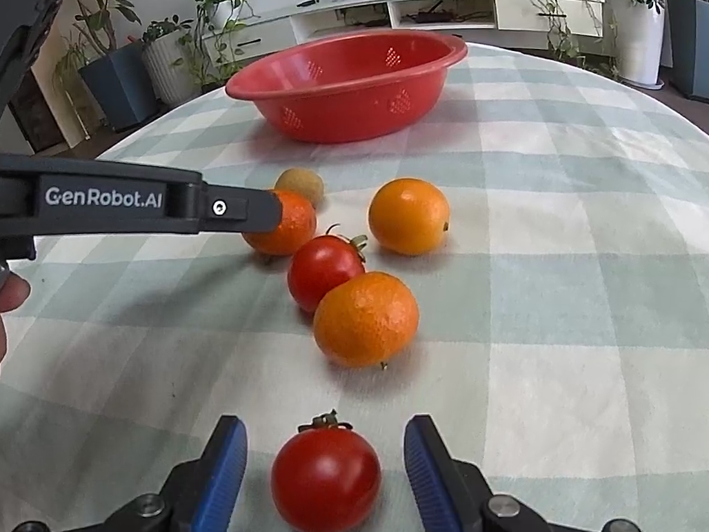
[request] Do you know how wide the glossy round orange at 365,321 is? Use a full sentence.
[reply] Width-wise, the glossy round orange at 365,321 comes in at 4 cm.
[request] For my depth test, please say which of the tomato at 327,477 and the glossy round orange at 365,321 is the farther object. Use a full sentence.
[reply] Comparing the glossy round orange at 365,321 and the tomato at 327,477, the more distant object is the glossy round orange.
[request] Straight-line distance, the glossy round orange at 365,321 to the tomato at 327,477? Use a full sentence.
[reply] The tomato at 327,477 lies at a distance from the glossy round orange at 365,321 of about 5 cm.
